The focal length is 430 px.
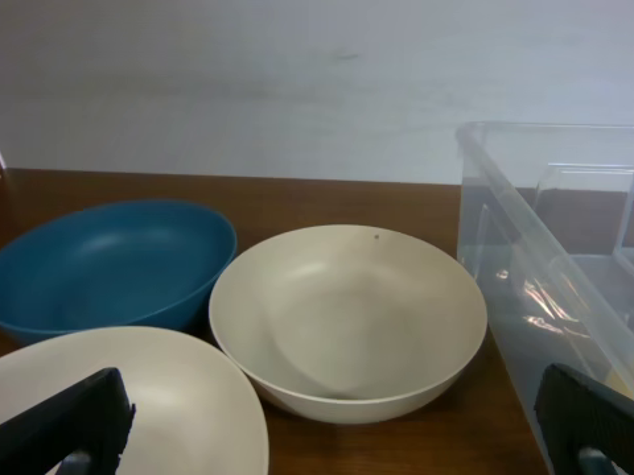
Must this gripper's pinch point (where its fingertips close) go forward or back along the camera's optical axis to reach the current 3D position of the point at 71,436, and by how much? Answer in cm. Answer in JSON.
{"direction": "back", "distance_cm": 1.7}

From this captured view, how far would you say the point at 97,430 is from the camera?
8.5cm

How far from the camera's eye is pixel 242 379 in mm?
249

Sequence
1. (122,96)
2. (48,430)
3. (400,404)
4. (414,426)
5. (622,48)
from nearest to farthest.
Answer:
(48,430)
(400,404)
(414,426)
(622,48)
(122,96)

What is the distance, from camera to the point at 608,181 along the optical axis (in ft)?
1.34

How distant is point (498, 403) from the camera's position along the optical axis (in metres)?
0.29

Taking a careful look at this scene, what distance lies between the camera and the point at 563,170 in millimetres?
408

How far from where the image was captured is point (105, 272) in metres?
0.43

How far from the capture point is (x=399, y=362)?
324 millimetres

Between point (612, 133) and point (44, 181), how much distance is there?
714 mm

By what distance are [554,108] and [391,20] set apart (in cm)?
24.3

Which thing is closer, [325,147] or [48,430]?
[48,430]

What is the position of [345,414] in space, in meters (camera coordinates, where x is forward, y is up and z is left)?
(0.245, -0.102, -0.017)

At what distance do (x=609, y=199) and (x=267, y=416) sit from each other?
0.39m

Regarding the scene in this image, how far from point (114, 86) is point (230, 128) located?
166mm

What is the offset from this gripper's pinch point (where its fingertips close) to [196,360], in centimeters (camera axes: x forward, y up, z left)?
(17.9, -4.4, 8.0)

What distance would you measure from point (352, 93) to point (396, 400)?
0.44 meters

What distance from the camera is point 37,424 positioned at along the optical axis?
0.231ft

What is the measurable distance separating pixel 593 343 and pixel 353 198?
43.1cm

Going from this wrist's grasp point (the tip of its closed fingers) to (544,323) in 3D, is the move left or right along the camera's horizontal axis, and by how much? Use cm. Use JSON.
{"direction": "right", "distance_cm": 11.6}

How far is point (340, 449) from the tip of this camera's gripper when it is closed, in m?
0.20

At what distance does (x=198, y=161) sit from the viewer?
644 millimetres

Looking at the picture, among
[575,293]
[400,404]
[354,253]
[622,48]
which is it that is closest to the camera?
[575,293]

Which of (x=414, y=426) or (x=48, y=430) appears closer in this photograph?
(x=48, y=430)

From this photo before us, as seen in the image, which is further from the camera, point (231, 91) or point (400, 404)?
point (231, 91)

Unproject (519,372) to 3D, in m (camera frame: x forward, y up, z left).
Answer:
(0.278, -0.090, -0.135)

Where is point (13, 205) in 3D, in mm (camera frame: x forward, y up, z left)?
(571, 42, 392)
